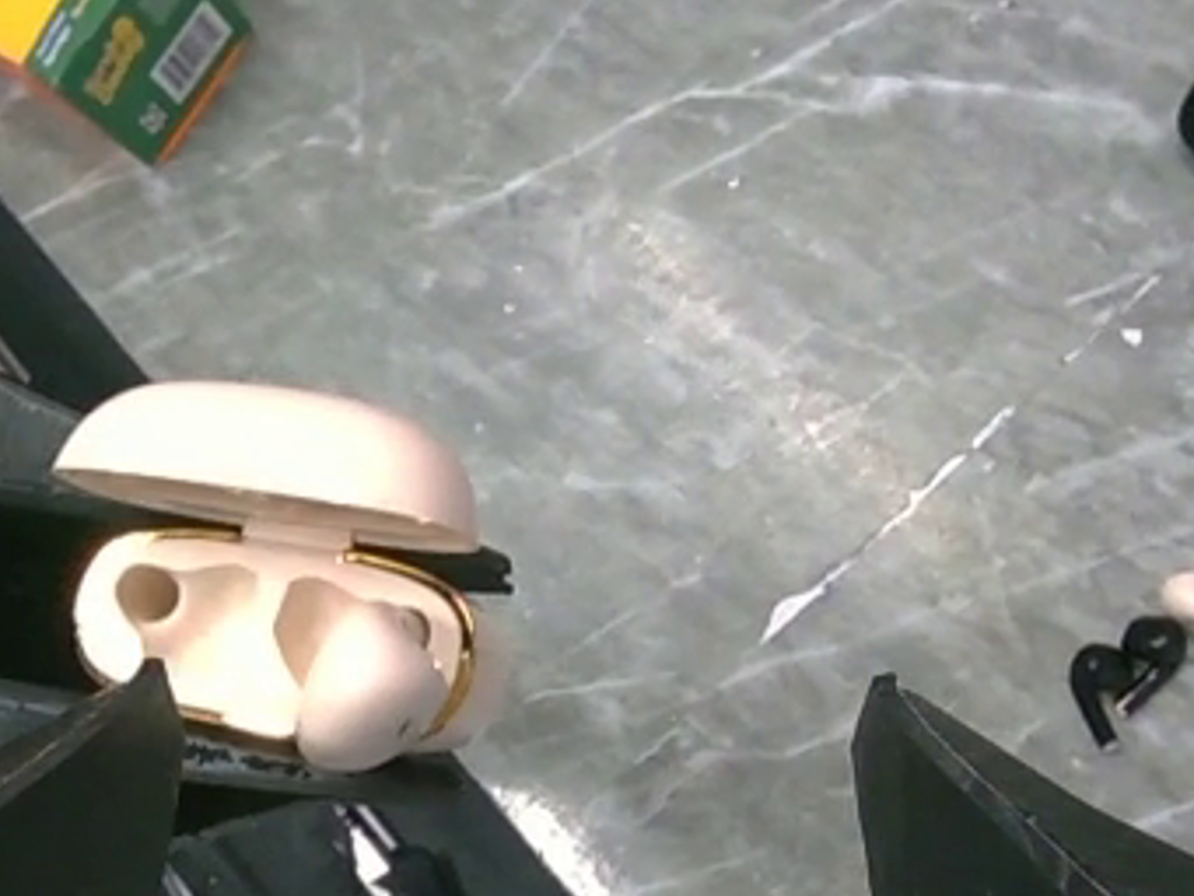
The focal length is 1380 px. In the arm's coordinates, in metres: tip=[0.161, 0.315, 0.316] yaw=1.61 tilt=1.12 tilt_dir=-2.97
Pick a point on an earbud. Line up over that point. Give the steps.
Earbud: pixel (372, 691)
Going straight down, the gripper lands at: (812, 811)
Offset right in the image ~ -0.016 m
Offset up in the image ~ 0.004 m
Image right, in the arm's axes = (cos(yaw), sin(yaw)) = (cos(1.61), sin(1.61)) = (-0.039, 0.999)
Image up, in the arm's axes = (-sin(yaw), cos(yaw)) = (-0.999, -0.039)
Move = offset right * image right + offset up * image up = -0.016 * (-0.039, 0.999) + 0.004 * (-0.999, -0.039) = (-0.003, -0.016) m
Target = tip + move = (0.161, 0.315) + (-0.003, -0.016) = (0.158, 0.299) m
Distance to move = sqrt((-0.003)**2 + (-0.016)**2) = 0.016 m
Lined up before moving (within 0.02 m)? 0.016 < 0.02, so yes
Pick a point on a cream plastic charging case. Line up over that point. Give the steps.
Cream plastic charging case: pixel (302, 481)
Going straight down, the gripper lands at: (812, 811)
Offset right in the image ~ -0.021 m
Offset up in the image ~ 0.026 m
Image right, in the arm's axes = (cos(yaw), sin(yaw)) = (cos(1.61), sin(1.61)) = (-0.039, 0.999)
Image up, in the arm's axes = (-sin(yaw), cos(yaw)) = (-0.999, -0.039)
Move = offset right * image right + offset up * image up = -0.021 * (-0.039, 0.999) + 0.026 * (-0.999, -0.039) = (-0.025, -0.022) m
Target = tip + move = (0.161, 0.315) + (-0.025, -0.022) = (0.136, 0.293) m
Distance to move = sqrt((-0.025)**2 + (-0.022)**2) = 0.033 m
Lined up before moving (within 0.02 m)? 0.033 >= 0.02, so no
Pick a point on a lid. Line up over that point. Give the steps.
Lid: pixel (201, 449)
Going straight down, the gripper lands at: (812, 811)
Offset right in the image ~ -0.034 m
Offset up in the image ~ 0.030 m
Image right, in the arm's axes = (cos(yaw), sin(yaw)) = (cos(1.61), sin(1.61)) = (-0.039, 0.999)
Image up, in the arm's axes = (-sin(yaw), cos(yaw)) = (-0.999, -0.039)
Move = offset right * image right + offset up * image up = -0.034 * (-0.039, 0.999) + 0.030 * (-0.999, -0.039) = (-0.029, -0.035) m
Target = tip + move = (0.161, 0.315) + (-0.029, -0.035) = (0.132, 0.280) m
Distance to move = sqrt((-0.029)**2 + (-0.035)**2) = 0.045 m
Lined up before moving (within 0.02 m)? 0.045 >= 0.02, so no
